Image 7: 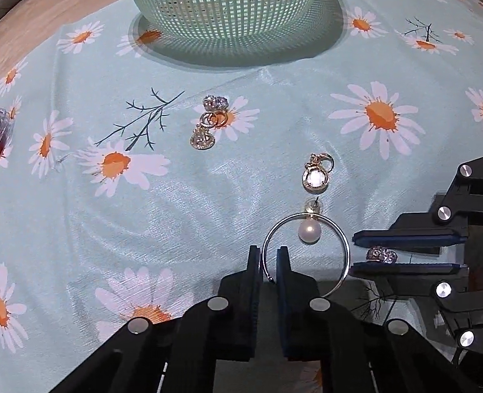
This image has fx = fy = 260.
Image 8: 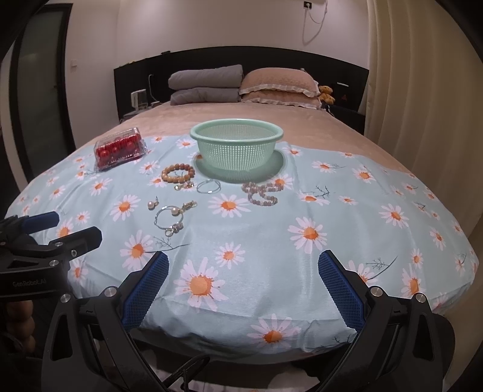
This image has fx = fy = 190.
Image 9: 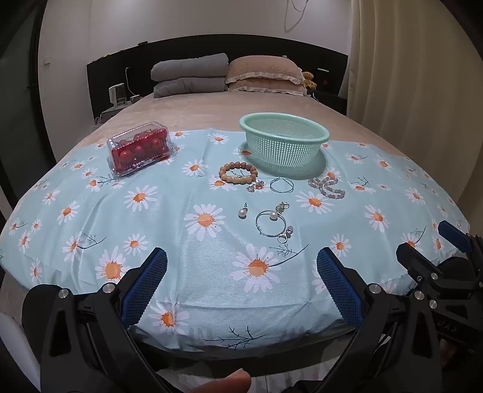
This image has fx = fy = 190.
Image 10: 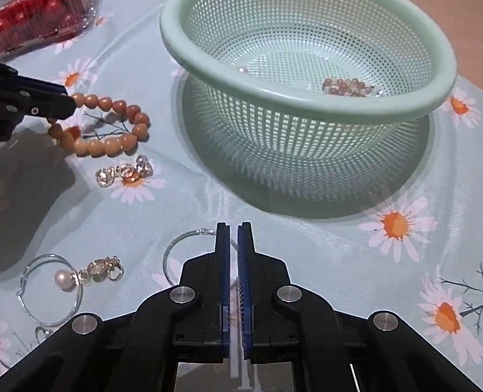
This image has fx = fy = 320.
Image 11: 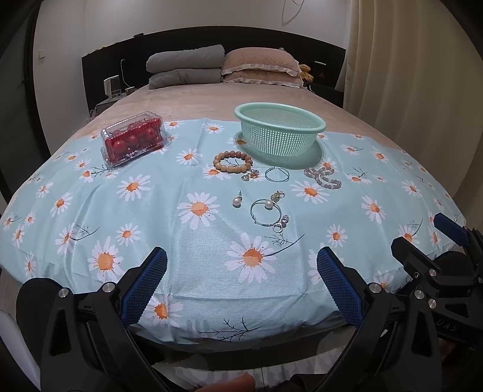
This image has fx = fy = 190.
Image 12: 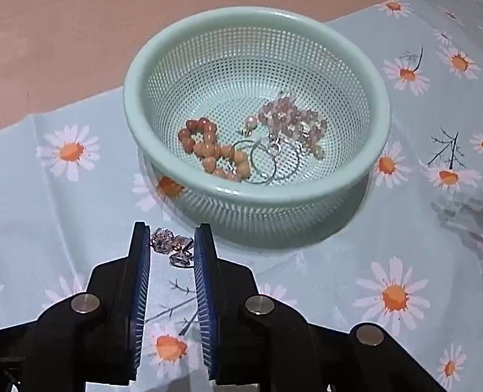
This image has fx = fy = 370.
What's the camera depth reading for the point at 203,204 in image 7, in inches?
About 5.2 inches.
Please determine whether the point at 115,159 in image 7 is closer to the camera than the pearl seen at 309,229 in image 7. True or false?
False.
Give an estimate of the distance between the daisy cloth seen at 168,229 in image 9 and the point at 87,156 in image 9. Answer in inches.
~18.7 inches
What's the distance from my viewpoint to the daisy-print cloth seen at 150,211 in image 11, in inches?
Estimated at 9.7 inches.
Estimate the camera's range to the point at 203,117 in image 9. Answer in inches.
Around 25.7 inches.
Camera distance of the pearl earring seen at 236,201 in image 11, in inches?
About 10.5 inches.
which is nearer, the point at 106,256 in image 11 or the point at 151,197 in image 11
That's the point at 106,256 in image 11.
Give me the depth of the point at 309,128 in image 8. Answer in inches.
28.4 inches, roughly.
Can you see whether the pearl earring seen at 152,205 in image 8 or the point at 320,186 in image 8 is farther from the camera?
The point at 320,186 in image 8 is further.
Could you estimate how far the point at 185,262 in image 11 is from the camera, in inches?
About 8.1 inches.
